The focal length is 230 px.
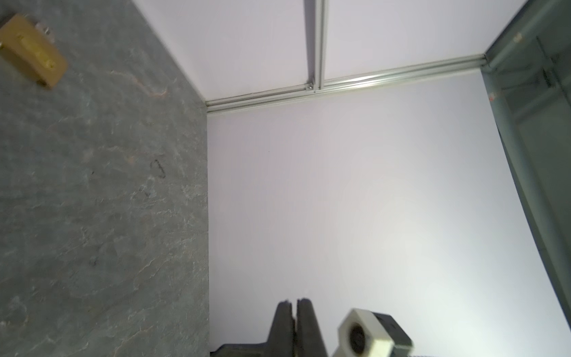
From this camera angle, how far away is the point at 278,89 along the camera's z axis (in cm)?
81.1

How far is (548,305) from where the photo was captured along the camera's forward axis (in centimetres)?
58.9

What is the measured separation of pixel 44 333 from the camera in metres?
0.24

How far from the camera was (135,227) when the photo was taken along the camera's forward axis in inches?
15.22

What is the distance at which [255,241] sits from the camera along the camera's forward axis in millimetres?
700

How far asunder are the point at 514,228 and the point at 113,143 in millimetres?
994

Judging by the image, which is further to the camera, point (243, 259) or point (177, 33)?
point (243, 259)

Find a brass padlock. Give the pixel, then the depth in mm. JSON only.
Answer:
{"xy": [30, 50], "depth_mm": 253}

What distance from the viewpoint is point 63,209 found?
0.28 metres

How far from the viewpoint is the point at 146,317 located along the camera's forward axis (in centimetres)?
38.1

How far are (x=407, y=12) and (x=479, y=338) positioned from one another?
2.687 feet

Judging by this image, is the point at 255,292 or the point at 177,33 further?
the point at 255,292

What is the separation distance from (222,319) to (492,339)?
2.385 feet

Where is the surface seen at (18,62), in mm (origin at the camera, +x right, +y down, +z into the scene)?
(-279, -113, 248)

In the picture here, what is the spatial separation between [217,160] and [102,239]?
18.69 inches

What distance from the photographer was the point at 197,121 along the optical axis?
0.69m

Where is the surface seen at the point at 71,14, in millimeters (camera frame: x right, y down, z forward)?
(-295, -212, 327)

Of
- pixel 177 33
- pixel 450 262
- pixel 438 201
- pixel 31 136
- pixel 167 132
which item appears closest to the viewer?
pixel 31 136
